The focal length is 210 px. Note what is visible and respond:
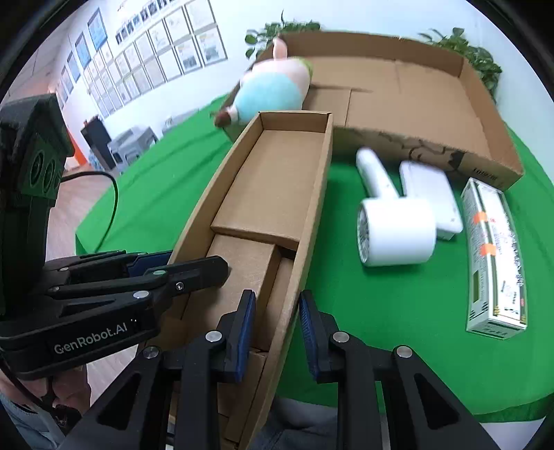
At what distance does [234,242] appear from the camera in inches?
5.81

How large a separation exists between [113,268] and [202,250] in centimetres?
6.6

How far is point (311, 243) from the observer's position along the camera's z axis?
127mm

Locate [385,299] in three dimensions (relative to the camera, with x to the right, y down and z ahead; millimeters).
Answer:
(94, 53, 161)

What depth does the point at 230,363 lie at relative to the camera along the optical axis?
0.205 ft

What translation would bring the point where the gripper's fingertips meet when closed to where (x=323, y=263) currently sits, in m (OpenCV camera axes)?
(0.042, -0.013, 0.065)

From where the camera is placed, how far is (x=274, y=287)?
0.137 metres

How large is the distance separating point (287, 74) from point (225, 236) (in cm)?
25.4

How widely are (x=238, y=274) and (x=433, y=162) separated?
26.2cm

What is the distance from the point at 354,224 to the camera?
0.207m

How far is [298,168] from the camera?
16.8 cm

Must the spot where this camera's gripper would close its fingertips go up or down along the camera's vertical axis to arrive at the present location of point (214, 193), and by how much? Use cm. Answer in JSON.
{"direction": "up", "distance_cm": 7.0}

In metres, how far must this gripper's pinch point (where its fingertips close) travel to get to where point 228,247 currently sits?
0.048

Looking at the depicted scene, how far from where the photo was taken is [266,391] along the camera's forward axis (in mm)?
81

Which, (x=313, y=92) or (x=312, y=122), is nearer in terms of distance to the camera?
(x=312, y=122)

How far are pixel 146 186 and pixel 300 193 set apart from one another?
1.060 ft

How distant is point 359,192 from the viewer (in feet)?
0.738

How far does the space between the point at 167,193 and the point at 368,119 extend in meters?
0.334

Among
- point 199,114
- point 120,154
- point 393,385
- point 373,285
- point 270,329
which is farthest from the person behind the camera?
point 120,154

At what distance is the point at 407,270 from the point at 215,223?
17.2 cm

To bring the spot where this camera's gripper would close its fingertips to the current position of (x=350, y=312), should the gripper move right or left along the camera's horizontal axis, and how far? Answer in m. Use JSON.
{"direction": "right", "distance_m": 0.061}

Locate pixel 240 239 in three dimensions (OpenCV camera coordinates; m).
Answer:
(-0.025, 0.001, 0.148)

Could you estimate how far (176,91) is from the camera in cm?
127.1

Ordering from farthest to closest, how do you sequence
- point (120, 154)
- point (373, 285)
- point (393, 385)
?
point (120, 154), point (373, 285), point (393, 385)

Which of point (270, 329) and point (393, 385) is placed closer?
point (393, 385)

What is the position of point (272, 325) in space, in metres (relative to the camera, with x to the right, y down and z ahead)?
(-0.002, 0.054, 0.124)

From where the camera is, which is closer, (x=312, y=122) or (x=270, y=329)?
(x=270, y=329)
